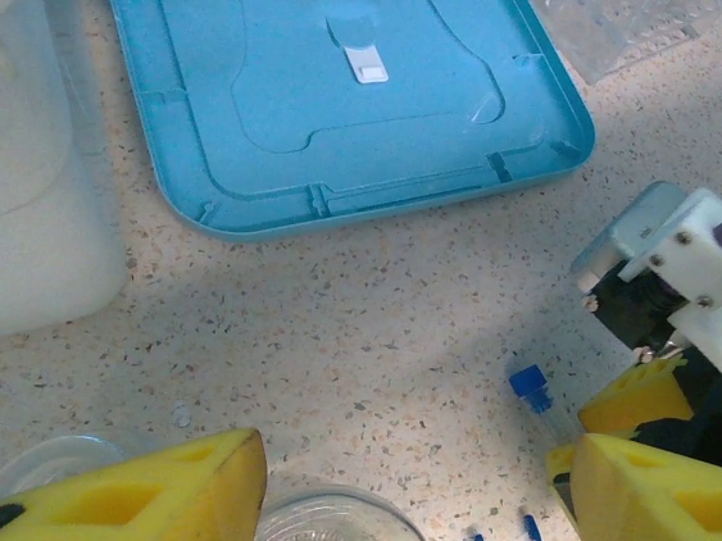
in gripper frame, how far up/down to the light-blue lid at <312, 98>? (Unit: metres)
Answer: 0.036 m up
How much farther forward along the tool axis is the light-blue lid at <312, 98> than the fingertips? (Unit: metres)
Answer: 0.215 m
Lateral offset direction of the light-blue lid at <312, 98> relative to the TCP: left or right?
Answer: Left
